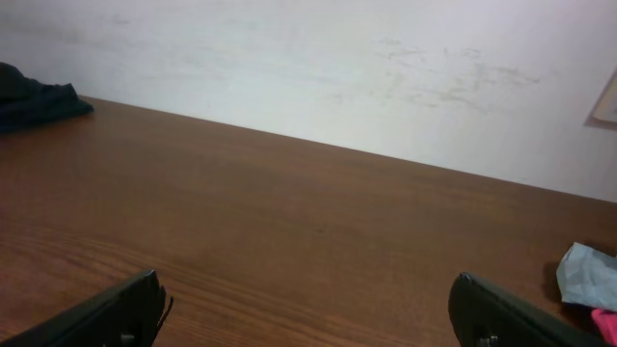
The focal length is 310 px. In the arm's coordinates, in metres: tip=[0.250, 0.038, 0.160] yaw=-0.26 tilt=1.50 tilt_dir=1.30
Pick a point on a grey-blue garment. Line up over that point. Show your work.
Grey-blue garment: at (589, 275)
Going straight down, the gripper lands: below the image
Gap right in the image ≈ 0.322 m
Gap up in the image ≈ 0.176 m
Image right, in the arm's axes = (cos(yaw), sin(yaw)) = (cos(-0.26), sin(-0.26)) = (0.966, -0.257)
Image up, in the arm's axes = (-sin(yaw), cos(yaw)) = (0.257, 0.966)
Move = gap right × image right + gap up × image up = 0.322 × (0.966, -0.257) + 0.176 × (0.257, 0.966) = (0.356, 0.087) m
New position = tip + move = (0.250, 0.038) + (0.356, 0.087) = (0.606, 0.125) m
Length of the move = √(0.356² + 0.087²) = 0.366 m
Lined up already (within 0.02 m)? 0.366 ≥ 0.02, so no
